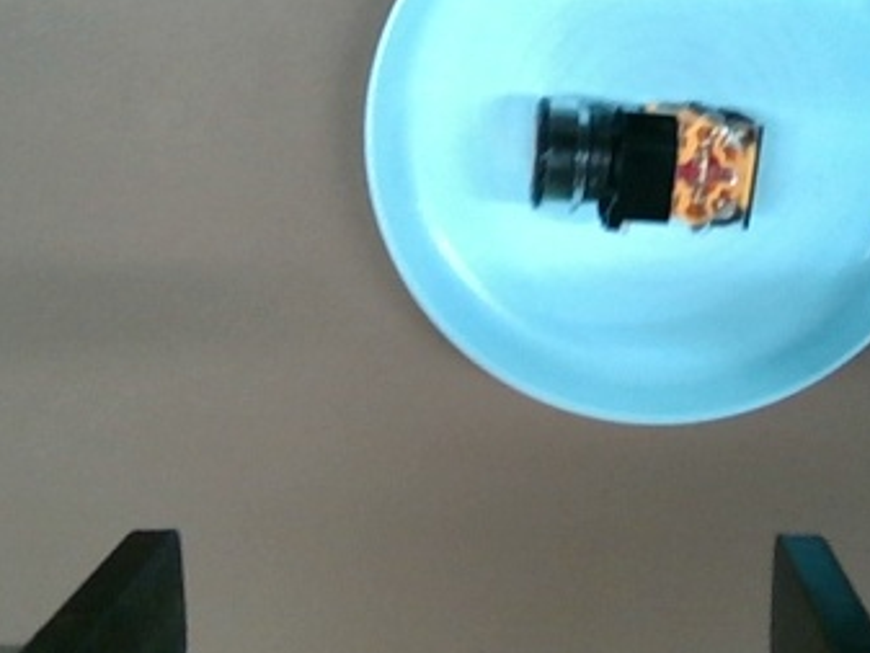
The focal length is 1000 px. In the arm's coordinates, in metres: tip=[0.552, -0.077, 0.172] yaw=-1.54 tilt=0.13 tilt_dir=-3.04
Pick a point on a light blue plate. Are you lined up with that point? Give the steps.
Light blue plate: pixel (481, 290)
Where the gripper would land: (503, 284)
Offset right in the picture ≈ -0.008 m
Offset up in the picture ≈ -0.001 m
Picture right, in the arm's axes = (cos(yaw), sin(yaw)) = (cos(-1.54), sin(-1.54)) = (0.031, -1.000)
Picture up, in the arm's axes = (-sin(yaw), cos(yaw)) = (1.000, 0.031)
Move = offset right × picture right + offset up × picture up = -0.008 × (0.031, -1.000) + (-0.001) × (1.000, 0.031) = (-0.001, 0.008) m
New position = tip + move = (0.552, -0.077) + (-0.001, 0.008) = (0.551, -0.069) m
Length of the move = √((-0.001)² + 0.008²) = 0.008 m
Lined up (within 0.02 m)? 0.008 < 0.02, so yes
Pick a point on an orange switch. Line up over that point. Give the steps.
Orange switch: pixel (646, 169)
Where the gripper would land: (503, 284)
Offset right in the picture ≈ 0.043 m
Offset up in the picture ≈ 0.044 m
Picture right, in the arm's axes = (cos(yaw), sin(yaw)) = (cos(-1.54), sin(-1.54)) = (0.031, -1.000)
Picture up, in the arm's axes = (-sin(yaw), cos(yaw)) = (1.000, 0.031)
Move = offset right × picture right + offset up × picture up = 0.043 × (0.031, -1.000) + 0.044 × (1.000, 0.031) = (0.045, -0.042) m
New position = tip + move = (0.552, -0.077) + (0.045, -0.042) = (0.597, -0.119) m
Length of the move = √(0.045² + (-0.042)²) = 0.062 m
Lined up to begin with (within 0.02 m)? 0.062 ≥ 0.02, so no
